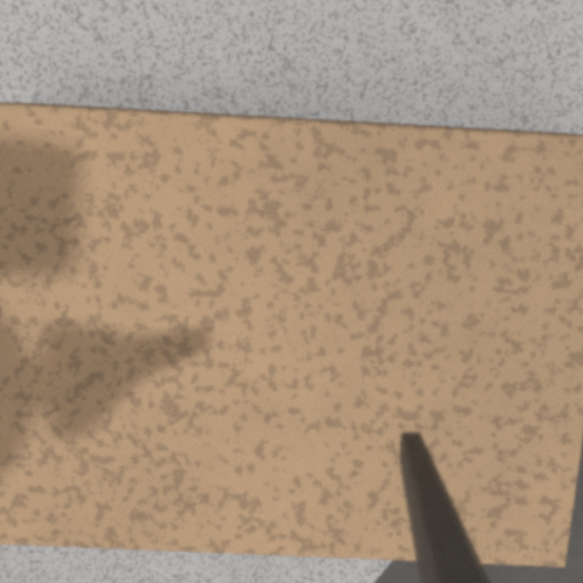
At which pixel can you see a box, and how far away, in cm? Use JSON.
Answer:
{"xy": [271, 327], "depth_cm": 22.7}

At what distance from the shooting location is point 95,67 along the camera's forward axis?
27.1cm

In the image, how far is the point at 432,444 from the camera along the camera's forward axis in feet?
0.768

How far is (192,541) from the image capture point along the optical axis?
9.86 inches

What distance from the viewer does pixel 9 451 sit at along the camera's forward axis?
0.246 m

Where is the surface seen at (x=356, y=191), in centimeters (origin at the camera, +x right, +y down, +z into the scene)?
(2.1, -3.2, 21.2)

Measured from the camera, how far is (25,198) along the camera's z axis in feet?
0.726

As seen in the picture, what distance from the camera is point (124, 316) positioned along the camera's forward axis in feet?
0.753

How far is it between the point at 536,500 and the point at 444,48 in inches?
6.91

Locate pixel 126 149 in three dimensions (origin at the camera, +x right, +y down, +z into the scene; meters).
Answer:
(-0.052, -0.045, 0.214)

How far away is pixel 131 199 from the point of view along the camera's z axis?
21.9 centimetres

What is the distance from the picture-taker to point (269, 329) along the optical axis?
227 millimetres
